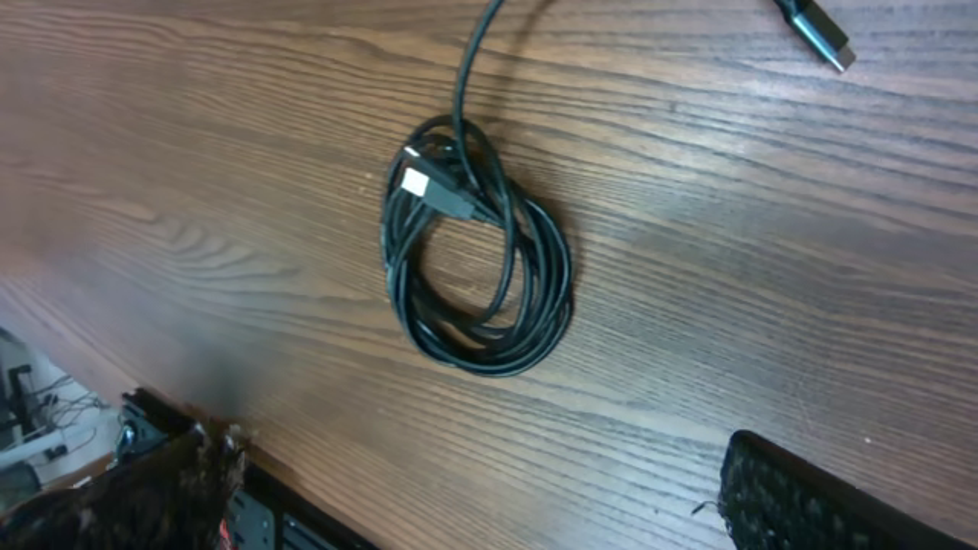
lateral correction for the dark rail near (269, 512): 18 cm to the left
Hand cam up/down from the gripper axis for the dark rail near (269, 512): down
remaining fingertip advance to the dark rail near (269, 512): 22 cm
